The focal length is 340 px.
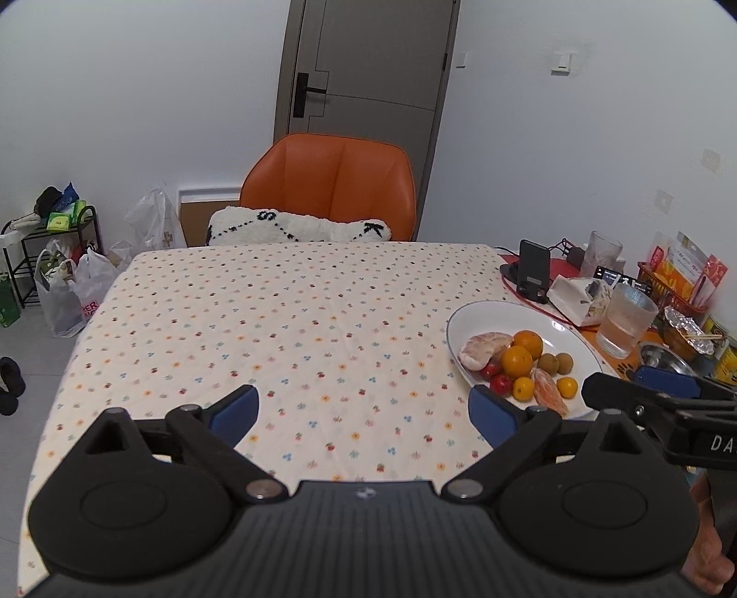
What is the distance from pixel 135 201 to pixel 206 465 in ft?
6.26

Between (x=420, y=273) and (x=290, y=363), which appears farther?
(x=420, y=273)

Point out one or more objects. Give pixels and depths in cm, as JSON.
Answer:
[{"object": "peeled orange segment", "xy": [548, 396], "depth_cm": 32.5}, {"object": "worktop", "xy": [286, 322], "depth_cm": 40.8}]

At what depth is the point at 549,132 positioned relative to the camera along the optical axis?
1.01 meters

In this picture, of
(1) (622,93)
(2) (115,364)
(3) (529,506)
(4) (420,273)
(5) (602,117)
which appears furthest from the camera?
(5) (602,117)

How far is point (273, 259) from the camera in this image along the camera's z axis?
0.54 meters

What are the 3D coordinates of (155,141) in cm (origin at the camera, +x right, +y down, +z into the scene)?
(-104.6, -83.0, 132.5)

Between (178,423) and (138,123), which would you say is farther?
(138,123)

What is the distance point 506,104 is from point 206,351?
1.47 metres

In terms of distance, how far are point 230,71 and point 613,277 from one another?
1725 mm

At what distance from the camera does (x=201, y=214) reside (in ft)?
5.05

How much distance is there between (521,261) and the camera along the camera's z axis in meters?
0.57

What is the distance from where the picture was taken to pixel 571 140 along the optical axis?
3.021ft

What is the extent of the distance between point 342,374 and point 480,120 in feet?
4.93

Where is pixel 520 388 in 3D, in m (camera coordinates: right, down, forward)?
(0.163, 0.085, 0.330)

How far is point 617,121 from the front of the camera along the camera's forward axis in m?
0.72

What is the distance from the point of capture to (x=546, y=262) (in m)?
0.57

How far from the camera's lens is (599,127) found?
794mm
